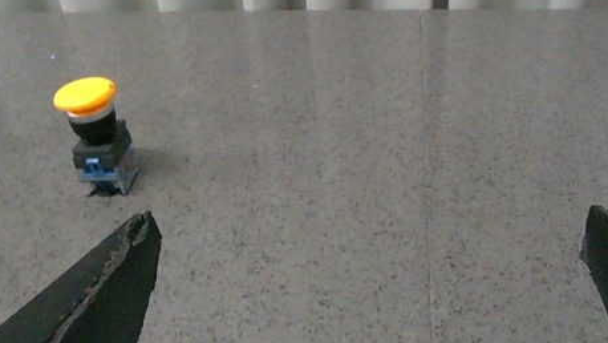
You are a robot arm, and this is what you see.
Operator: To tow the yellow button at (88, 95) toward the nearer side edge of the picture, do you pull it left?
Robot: Yes.
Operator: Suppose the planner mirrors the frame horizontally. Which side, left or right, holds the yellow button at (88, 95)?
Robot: Right.
